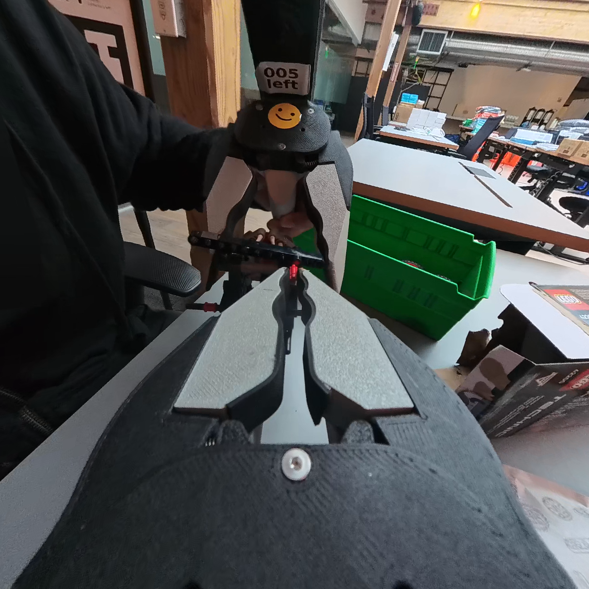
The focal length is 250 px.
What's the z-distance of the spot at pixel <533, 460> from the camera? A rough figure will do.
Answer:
About 0.25 m.
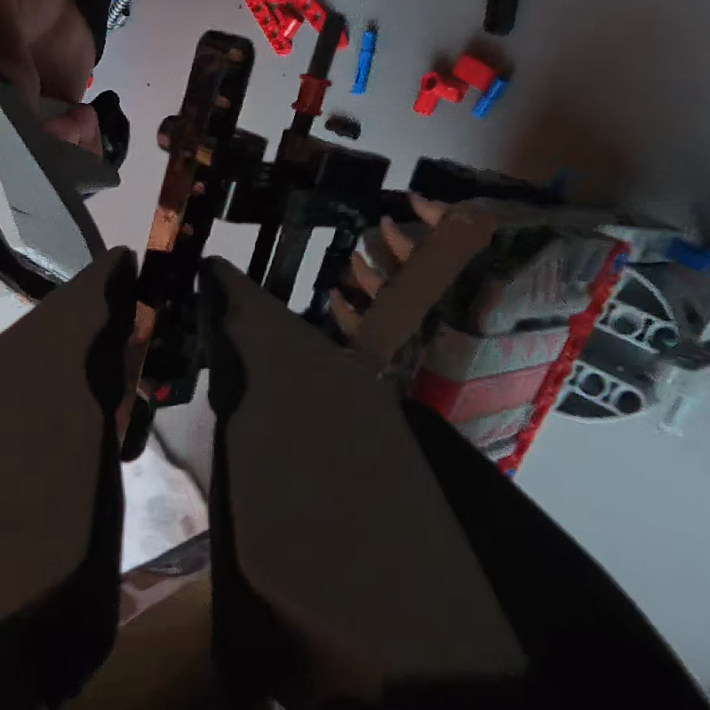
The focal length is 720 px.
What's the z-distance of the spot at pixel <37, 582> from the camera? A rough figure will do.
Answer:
About 0.07 m.
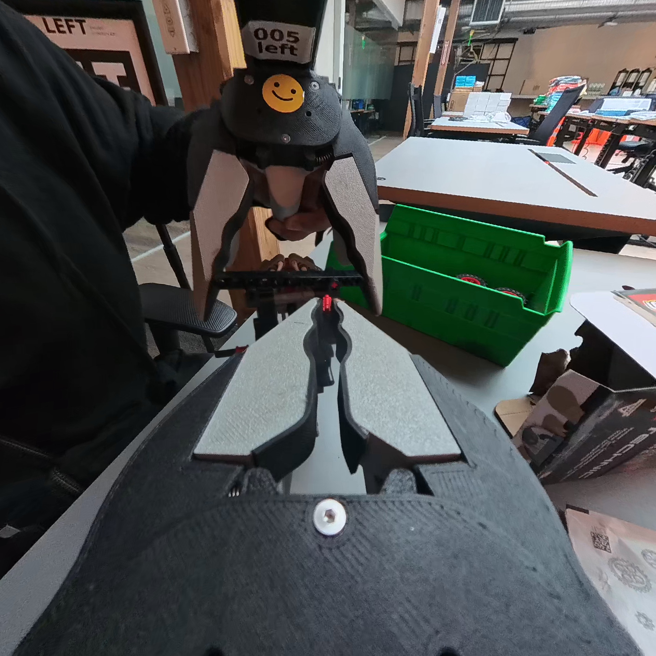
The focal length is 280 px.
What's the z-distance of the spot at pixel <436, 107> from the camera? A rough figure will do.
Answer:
About 3.55 m.
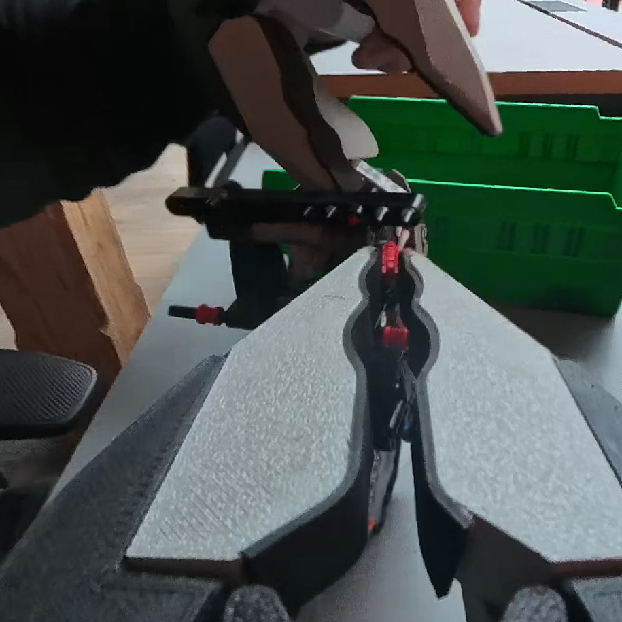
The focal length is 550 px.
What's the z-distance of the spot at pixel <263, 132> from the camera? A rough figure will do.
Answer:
About 0.20 m.
